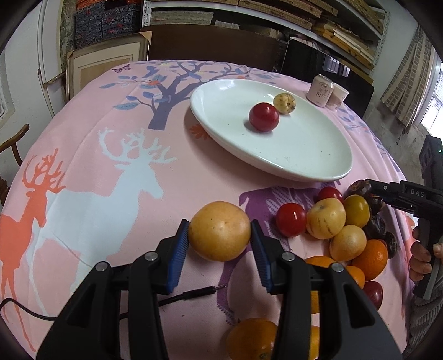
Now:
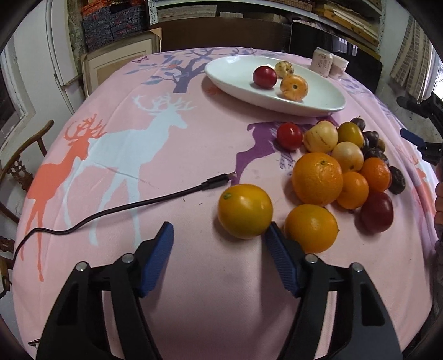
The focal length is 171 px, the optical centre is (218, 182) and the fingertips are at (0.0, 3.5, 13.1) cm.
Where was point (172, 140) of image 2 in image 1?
[143, 220]
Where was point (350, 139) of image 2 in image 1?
[356, 222]
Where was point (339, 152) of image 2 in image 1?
[343, 240]
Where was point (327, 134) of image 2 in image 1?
[335, 223]
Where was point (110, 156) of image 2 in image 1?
[71, 231]
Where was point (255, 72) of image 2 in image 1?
[253, 110]
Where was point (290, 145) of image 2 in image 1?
[291, 234]
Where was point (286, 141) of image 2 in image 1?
[287, 228]
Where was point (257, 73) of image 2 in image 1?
[254, 113]
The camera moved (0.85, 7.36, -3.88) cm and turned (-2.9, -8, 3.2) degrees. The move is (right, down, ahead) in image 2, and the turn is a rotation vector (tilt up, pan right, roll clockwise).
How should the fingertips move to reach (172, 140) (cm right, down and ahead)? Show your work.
In image 1: (143, 220)
Lens distortion: small
Without the rotation = (143, 220) rotated by (2.9, 8, -3.2) degrees = (172, 213)
Parallax in y = 213 - 140 = 73 px
Pixels from centre = 213 - 182 = 31 px
Depth = (focal length * move down - pixels from centre * move ahead) / parallax = (171 * 7.36 - 31 * (-3.88)) / 73 = (1258.56 - (-120.28)) / 73 = 1378.84 / 73 = 18.9 cm
Right of the camera: about -5.4 cm
Down from the camera: about -4.9 cm
From the fingertips = (right, down, depth) - fingertips = (-5.4, -4.9, 18.9) - (0.0, 3.5, 13.1) = (-5.4, -8.4, 5.8) cm
Between the fingers? no
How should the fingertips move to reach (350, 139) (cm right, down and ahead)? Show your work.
In image 1: (356, 222)
Lens distortion: too large to triangulate
Depth by eye: about 14.9 cm
Right of the camera: about 15.2 cm
Down from the camera: about -4.9 cm
From the fingertips = (right, down, depth) - fingertips = (15.2, -4.9, 14.9) - (0.0, 3.5, 13.1) = (15.2, -8.4, 1.8) cm
Between the fingers? no
